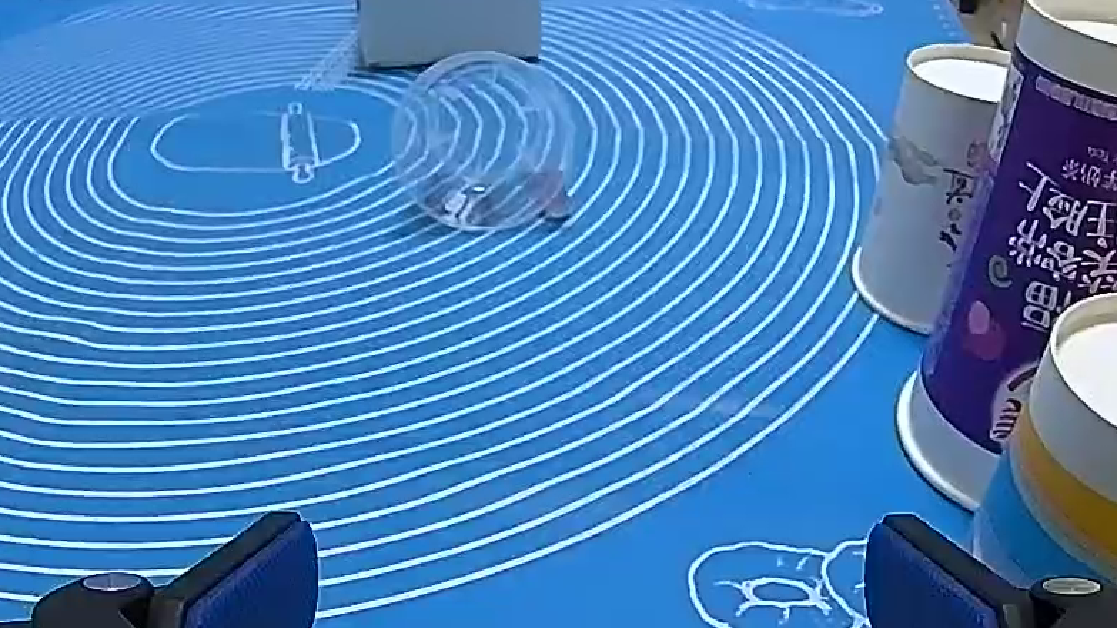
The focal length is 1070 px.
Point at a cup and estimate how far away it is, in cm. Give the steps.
Pixel: (485, 160)
Edge pixels: (401, 137), (573, 148)
Apparent size = √((573 − 401)² + (148 − 137)²) = 172 px
Physical size ≈ 7.4 cm
Distance = focal length × physical size ÷ apparent size = 1070 × 7.4 ÷ 172 = 46.0 cm
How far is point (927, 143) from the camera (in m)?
0.31
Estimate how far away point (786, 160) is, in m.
0.43
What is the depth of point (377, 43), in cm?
50.1
